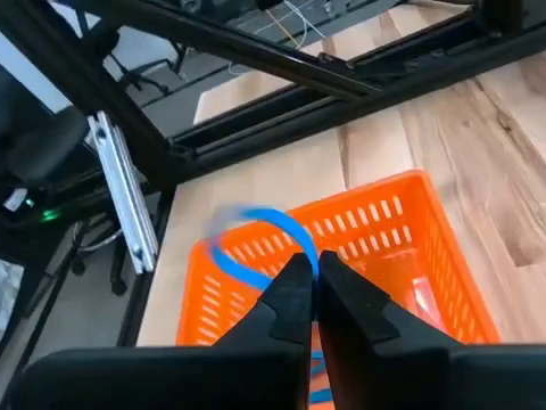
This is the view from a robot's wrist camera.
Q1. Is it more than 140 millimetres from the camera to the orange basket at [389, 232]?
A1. yes

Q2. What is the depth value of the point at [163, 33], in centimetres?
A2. 29.1 centimetres

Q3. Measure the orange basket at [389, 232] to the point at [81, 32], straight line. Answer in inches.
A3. 11.4 inches

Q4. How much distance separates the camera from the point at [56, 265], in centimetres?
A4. 203.9 centimetres

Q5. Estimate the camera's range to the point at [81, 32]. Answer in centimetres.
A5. 30.6 centimetres

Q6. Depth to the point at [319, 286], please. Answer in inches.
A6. 3.5 inches

